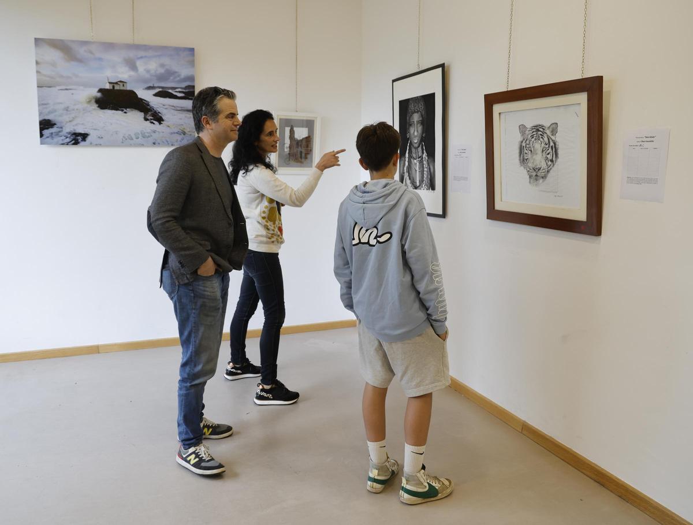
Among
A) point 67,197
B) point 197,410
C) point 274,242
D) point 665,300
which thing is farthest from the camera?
point 67,197

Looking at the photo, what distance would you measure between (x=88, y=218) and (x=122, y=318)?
0.80 meters

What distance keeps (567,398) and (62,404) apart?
9.29ft

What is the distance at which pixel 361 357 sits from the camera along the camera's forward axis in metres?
2.49

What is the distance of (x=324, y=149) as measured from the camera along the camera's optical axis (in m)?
4.93

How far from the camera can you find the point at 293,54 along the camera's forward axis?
15.6ft

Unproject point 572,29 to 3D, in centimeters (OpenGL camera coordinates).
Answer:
(102, 105, -264)

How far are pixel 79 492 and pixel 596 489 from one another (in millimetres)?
2239

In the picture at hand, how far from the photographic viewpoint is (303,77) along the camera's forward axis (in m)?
4.80

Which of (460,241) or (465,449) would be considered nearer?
(465,449)

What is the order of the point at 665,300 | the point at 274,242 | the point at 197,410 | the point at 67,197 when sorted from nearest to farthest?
1. the point at 665,300
2. the point at 197,410
3. the point at 274,242
4. the point at 67,197

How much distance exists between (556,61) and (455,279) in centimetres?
145

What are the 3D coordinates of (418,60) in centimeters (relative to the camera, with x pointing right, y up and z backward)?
(49, 137, -396)

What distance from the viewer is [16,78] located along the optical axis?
4051 millimetres

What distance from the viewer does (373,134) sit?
7.47 feet

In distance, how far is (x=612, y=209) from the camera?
2480 mm

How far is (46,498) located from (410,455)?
155cm

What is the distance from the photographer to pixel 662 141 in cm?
223

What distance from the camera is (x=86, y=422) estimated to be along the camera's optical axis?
3234 mm

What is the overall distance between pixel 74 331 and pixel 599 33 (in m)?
3.94

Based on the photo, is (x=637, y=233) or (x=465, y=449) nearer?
(x=637, y=233)

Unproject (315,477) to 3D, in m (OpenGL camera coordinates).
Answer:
(-0.14, -0.98, -2.66)

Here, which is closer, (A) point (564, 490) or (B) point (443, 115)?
(A) point (564, 490)
